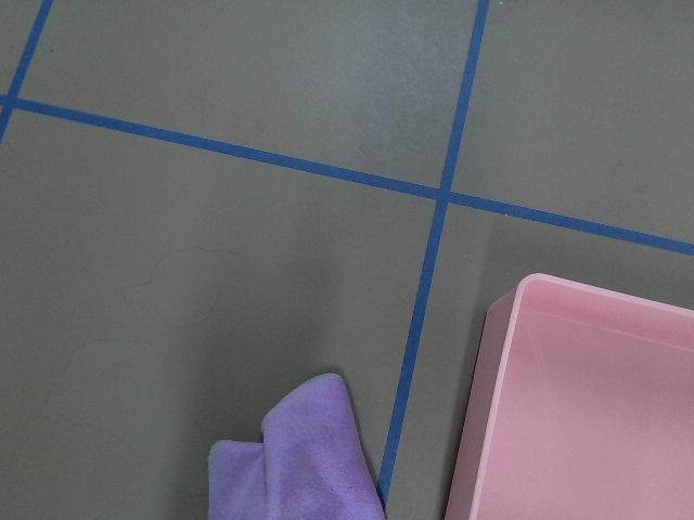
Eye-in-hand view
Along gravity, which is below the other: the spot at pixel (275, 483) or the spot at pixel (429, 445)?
spot at pixel (429, 445)

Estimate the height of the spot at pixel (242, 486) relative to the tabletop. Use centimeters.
3.8

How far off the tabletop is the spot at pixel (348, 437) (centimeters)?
2.8

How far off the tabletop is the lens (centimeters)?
42.3

